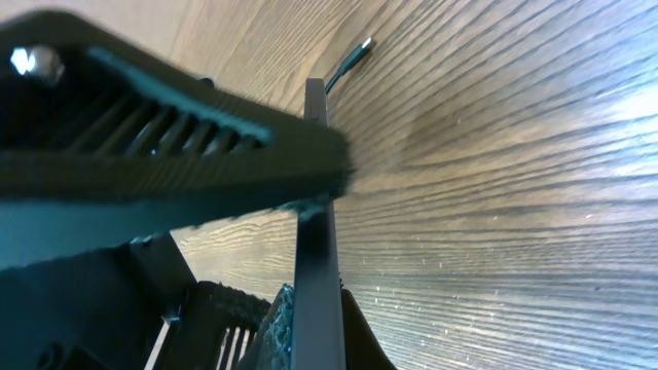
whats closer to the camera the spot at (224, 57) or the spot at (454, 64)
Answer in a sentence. The spot at (454, 64) is nearer.
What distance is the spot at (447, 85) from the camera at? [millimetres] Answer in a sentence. The depth is 191 mm.
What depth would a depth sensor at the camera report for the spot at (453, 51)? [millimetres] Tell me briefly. Somewhere near 186 mm.
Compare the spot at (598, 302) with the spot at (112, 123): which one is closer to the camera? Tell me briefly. Should be the spot at (112, 123).
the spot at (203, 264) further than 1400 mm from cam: no
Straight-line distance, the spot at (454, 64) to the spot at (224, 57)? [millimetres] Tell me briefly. Just about 352 mm.
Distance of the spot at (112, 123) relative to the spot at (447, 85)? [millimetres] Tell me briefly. Straight line: 173 mm.
